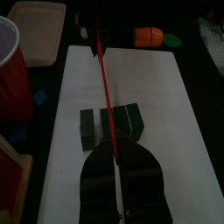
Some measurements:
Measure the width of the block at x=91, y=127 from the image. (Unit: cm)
1.9 cm

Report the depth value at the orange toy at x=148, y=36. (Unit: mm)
It's about 346 mm away.

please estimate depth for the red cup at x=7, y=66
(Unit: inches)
About 6.6 in.

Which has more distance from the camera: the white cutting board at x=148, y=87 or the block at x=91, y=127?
It would be the white cutting board.

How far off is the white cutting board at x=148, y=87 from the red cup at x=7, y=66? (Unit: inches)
Approximately 9.7 in.

